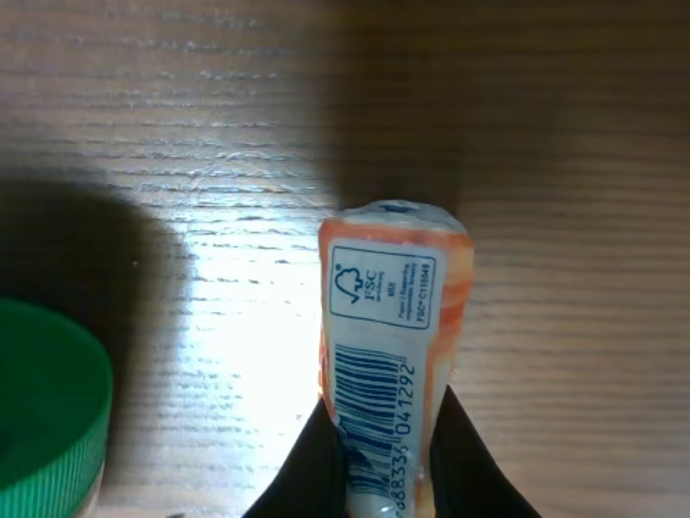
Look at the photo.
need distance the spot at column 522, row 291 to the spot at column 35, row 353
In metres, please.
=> approximately 0.123m
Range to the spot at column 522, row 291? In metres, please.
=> approximately 0.127m
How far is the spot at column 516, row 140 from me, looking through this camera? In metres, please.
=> approximately 0.110m
